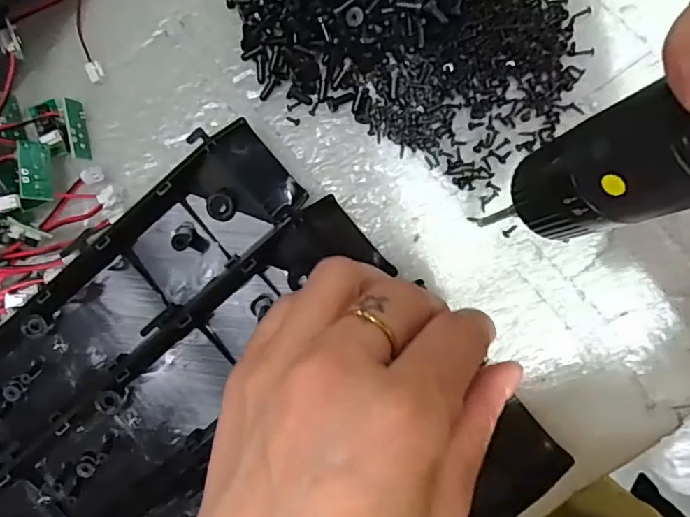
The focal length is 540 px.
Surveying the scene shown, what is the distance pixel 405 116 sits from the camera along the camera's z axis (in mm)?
255

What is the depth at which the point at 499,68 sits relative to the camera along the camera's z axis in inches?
10.03

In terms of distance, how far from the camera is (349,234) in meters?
0.24

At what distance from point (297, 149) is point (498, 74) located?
0.309ft

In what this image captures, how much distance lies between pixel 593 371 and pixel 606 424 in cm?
2.3

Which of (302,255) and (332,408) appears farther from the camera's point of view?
(302,255)

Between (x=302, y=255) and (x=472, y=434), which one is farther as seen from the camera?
(x=302, y=255)

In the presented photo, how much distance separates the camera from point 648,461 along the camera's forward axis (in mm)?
864

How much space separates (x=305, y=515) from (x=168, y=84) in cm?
20.6

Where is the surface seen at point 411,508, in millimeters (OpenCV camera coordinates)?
(17, 66, 145)

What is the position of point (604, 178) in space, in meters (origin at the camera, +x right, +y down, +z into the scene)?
(0.069, -0.022, 0.161)

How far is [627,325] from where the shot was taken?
0.25m

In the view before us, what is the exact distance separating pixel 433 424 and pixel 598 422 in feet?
0.46

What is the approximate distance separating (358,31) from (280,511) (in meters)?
0.20

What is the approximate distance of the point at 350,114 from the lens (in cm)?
25.5

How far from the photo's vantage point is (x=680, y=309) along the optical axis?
0.816 ft

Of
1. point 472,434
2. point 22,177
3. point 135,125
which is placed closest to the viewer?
point 472,434

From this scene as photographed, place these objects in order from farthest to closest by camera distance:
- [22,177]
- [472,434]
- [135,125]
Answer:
1. [135,125]
2. [22,177]
3. [472,434]

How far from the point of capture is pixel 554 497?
0.25 m

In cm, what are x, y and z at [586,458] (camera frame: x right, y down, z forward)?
(10.1, 8.6, 24.9)

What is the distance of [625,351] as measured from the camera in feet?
0.82

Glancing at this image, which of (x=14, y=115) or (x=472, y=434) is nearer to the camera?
(x=472, y=434)

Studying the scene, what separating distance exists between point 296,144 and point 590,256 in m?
0.14
